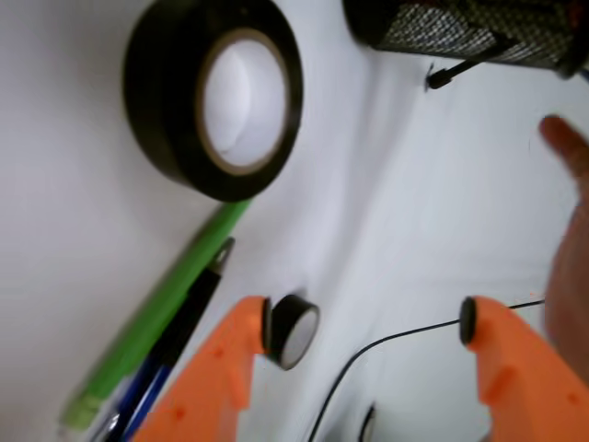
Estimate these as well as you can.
1. Checking: how far is point x=558, y=194 from my camera right now?
18.0 inches.
2. Now determine: point x=129, y=291 or point x=372, y=344, which is farther from the camera?
Point x=372, y=344.
3. So how far away from us is point x=80, y=120 in this picture?
3.0 inches.
